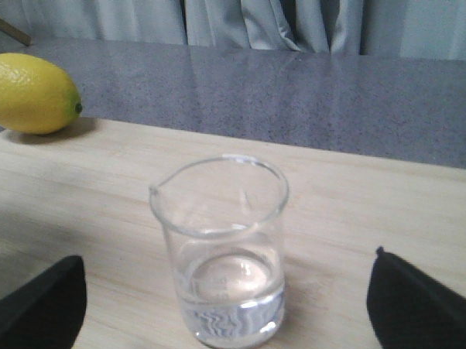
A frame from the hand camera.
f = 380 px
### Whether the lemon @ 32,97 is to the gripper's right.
Nope.

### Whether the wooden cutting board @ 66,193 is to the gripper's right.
Nope.

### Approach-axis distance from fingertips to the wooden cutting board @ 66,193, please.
Around 12.8 cm.

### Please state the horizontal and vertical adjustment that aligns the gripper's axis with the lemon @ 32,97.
15.0 cm to the left, 2.6 cm up.

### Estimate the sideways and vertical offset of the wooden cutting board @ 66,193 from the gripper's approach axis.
10.6 cm to the left, 2.4 cm down.

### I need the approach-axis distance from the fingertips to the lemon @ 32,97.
Around 19.6 cm.

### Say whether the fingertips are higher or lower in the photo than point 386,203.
Lower.

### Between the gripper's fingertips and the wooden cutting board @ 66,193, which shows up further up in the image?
The wooden cutting board @ 66,193.

